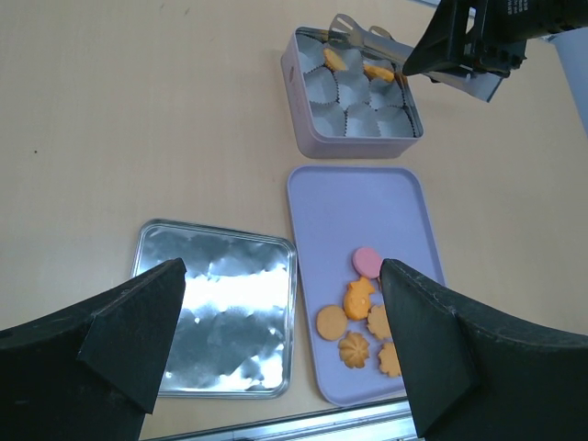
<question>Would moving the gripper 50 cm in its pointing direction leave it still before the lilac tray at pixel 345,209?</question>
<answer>nope</answer>
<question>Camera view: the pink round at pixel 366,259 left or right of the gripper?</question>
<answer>right</answer>
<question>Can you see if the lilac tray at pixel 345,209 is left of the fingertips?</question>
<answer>nope</answer>
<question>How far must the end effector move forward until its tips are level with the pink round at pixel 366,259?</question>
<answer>18.4 cm</answer>
